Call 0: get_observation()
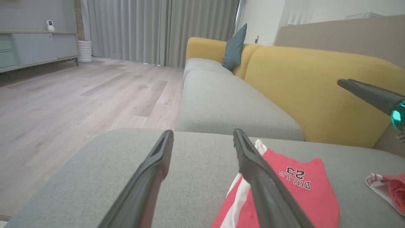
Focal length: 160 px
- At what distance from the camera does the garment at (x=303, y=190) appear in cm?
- 27.6 cm.
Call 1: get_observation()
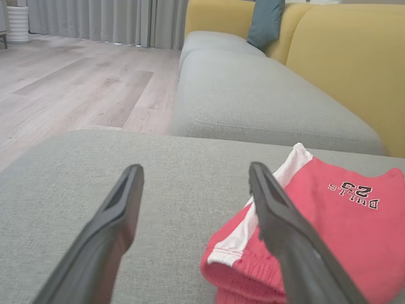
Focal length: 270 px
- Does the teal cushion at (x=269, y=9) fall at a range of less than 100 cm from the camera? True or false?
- False.
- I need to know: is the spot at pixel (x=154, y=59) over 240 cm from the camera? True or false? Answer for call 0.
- True.
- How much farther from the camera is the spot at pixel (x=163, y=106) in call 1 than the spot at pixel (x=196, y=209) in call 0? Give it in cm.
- 141.1 cm.
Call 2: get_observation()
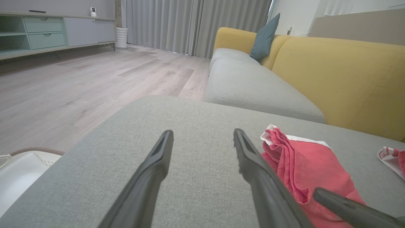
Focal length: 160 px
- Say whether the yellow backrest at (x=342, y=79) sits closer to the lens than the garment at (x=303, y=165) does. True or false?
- False.
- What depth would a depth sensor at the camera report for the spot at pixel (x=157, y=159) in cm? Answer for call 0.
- 7.5 cm.
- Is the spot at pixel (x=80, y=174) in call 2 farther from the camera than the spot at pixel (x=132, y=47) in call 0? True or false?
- False.
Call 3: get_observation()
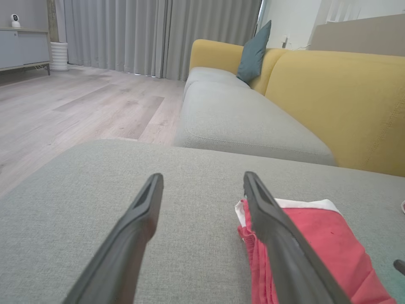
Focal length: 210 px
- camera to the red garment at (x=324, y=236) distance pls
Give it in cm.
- 22.5 cm.
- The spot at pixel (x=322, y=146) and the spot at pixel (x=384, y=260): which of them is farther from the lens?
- The spot at pixel (x=322, y=146).
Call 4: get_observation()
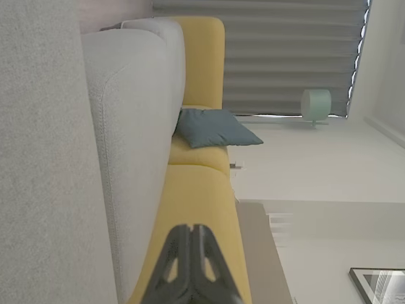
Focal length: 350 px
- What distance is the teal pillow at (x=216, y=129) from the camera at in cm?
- 206.0 cm.
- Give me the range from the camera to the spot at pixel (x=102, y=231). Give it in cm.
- 46.7 cm.
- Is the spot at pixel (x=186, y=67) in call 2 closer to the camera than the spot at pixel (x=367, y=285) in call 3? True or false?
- False.
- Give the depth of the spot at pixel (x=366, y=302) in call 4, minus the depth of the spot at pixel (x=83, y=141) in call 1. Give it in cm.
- 124.2 cm.
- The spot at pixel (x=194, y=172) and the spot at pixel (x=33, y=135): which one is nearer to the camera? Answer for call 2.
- The spot at pixel (x=194, y=172).
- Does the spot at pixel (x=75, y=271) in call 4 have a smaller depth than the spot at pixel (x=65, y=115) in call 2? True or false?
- True.
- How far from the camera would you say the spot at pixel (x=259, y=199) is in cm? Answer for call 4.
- 213.2 cm.
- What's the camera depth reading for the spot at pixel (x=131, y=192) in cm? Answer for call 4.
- 74.6 cm.
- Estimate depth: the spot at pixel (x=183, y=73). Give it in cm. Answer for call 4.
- 246.5 cm.
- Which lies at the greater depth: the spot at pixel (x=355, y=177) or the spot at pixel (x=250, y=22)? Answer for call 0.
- The spot at pixel (x=250, y=22).
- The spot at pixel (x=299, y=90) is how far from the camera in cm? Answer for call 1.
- 94.9 cm.
